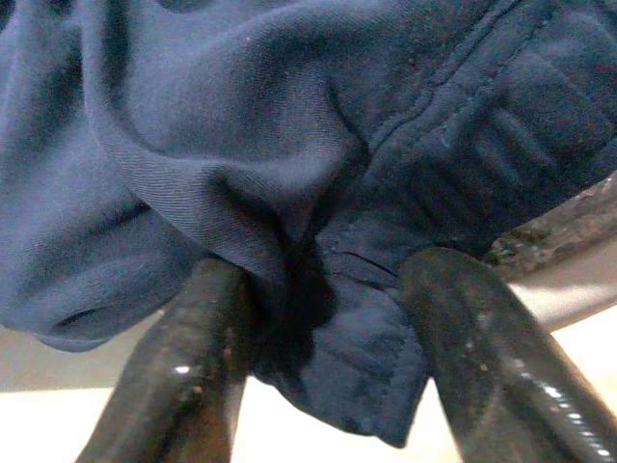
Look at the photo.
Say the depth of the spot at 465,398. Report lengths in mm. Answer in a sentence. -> The spot at 465,398 appears at a camera distance of 66 mm.
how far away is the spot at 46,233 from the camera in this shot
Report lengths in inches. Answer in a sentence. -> Along the camera's viewing axis, the spot at 46,233 is 3.8 in out.
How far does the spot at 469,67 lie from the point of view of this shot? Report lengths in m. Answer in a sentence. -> Relative to the camera, the spot at 469,67 sits at a depth of 0.078 m.
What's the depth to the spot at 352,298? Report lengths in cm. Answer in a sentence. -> The spot at 352,298 appears at a camera distance of 10.1 cm.
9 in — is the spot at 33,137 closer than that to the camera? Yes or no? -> Yes
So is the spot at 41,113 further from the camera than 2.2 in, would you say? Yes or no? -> Yes
